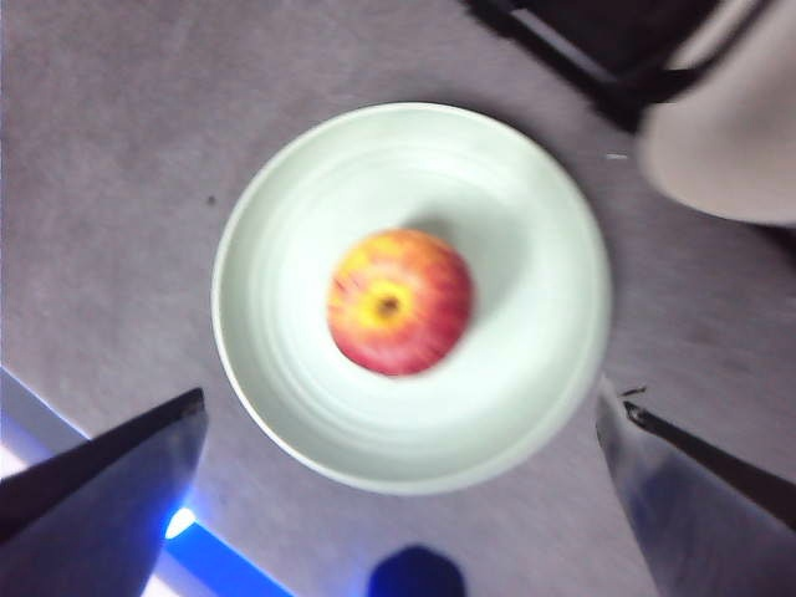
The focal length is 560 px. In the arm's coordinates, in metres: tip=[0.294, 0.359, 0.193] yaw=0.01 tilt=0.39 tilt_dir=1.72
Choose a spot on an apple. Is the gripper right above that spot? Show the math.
Apple: at (399, 302)
Where the gripper would land: (420, 359)
Offset right in the picture ≈ -0.010 m
Offset up in the picture ≈ 0.025 m
Picture right, in the arm's axes = (cos(yaw), sin(yaw)) = (cos(0.01), sin(0.01)) = (1.000, 0.010)
Picture up, in the arm's axes = (-sin(yaw), cos(yaw)) = (-0.010, 1.000)
Move = offset right * picture right + offset up * picture up = -0.010 * (1.000, 0.010) + 0.025 * (-0.010, 1.000) = (-0.010, 0.025) m
New position = tip + move = (0.294, 0.359) + (-0.010, 0.025) = (0.284, 0.384) m
Distance to move = sqrt((-0.010)^2 + 0.025^2) = 0.027 m
Lined up (within 0.02 m)? 0.027 >= 0.02, so no
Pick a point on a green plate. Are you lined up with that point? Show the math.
Green plate: at (286, 212)
Where the gripper would land: (420, 359)
Offset right in the picture ≈ -0.074 m
Offset up in the picture ≈ 0.073 m
Picture right, in the arm's axes = (cos(yaw), sin(yaw)) = (cos(0.01), sin(0.01)) = (1.000, 0.010)
Picture up, in the arm's axes = (-sin(yaw), cos(yaw)) = (-0.010, 1.000)
Move = offset right * picture right + offset up * picture up = -0.074 * (1.000, 0.010) + 0.073 * (-0.010, 1.000) = (-0.075, 0.072) m
New position = tip + move = (0.294, 0.359) + (-0.075, 0.072) = (0.219, 0.431) m
Distance to move = sqrt((-0.075)^2 + 0.072^2) = 0.104 m
Lined up (within 0.02 m)? 0.104 >= 0.02, so no
